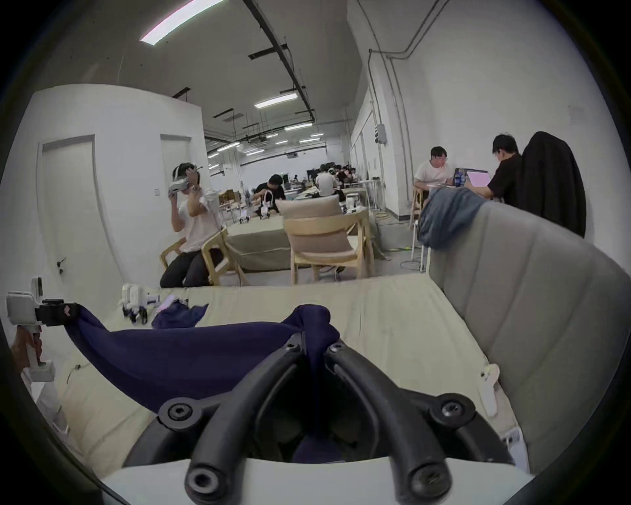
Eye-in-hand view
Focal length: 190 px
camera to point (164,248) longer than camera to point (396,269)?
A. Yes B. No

A

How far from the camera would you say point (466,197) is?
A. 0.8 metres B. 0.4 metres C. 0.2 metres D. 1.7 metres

B

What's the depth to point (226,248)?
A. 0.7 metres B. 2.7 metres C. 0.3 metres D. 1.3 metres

D

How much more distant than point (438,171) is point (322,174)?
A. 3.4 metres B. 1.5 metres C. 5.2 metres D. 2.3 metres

D

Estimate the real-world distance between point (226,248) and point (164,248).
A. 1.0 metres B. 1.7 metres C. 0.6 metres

B

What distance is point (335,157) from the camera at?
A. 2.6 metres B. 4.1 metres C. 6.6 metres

C

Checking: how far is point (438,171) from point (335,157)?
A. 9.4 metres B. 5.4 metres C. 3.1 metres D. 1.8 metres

B

